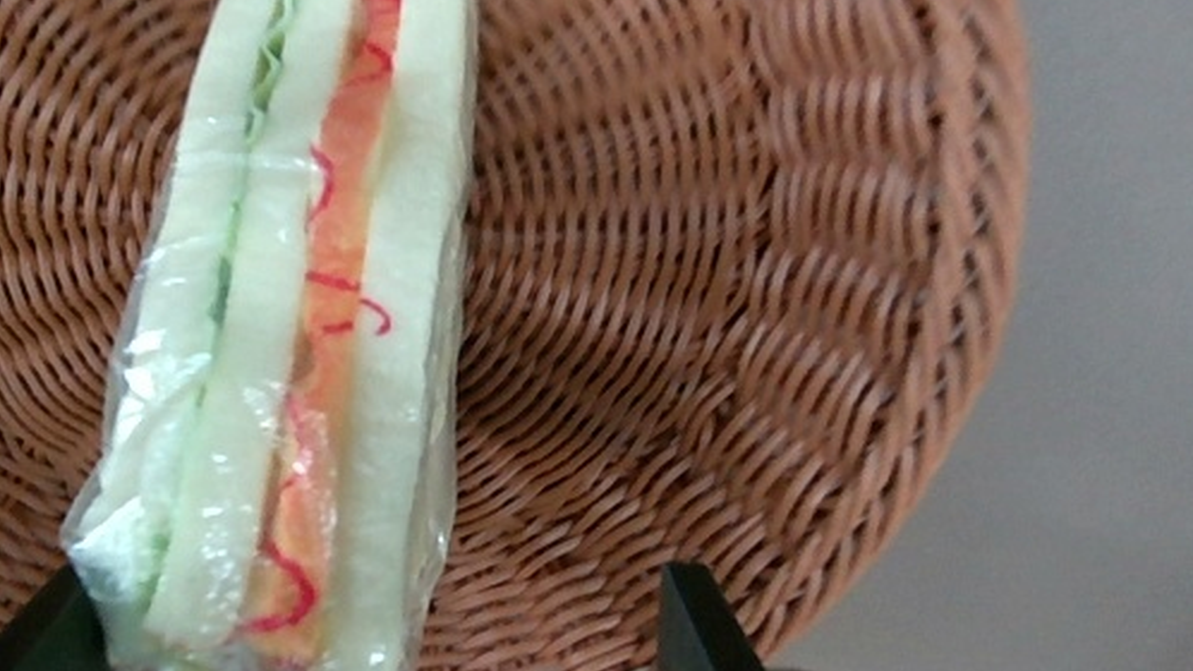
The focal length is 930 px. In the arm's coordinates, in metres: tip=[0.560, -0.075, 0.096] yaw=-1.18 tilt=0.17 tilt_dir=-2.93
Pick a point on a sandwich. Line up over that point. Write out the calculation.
Sandwich: at (303, 343)
Spot straight below the gripper: (395, 578)
Error right in the picture: about -0.013 m
Error up in the picture: about 0.047 m
Picture right, in the arm's axes = (cos(yaw), sin(yaw)) = (cos(-1.18), sin(-1.18)) = (0.381, -0.925)
Picture up, in the arm's axes = (-sin(yaw), cos(yaw)) = (0.925, 0.381)
Move = error right * picture right + error up * picture up = -0.013 * (0.381, -0.925) + 0.047 * (0.925, 0.381) = (0.039, 0.030) m
Goal = tip + move = (0.560, -0.075) + (0.039, 0.030) = (0.599, -0.045) m
Distance to move = sqrt(0.039^2 + 0.030^2) = 0.049 m
Already lined up (within 0.02 m)? 0.049 >= 0.02, so no
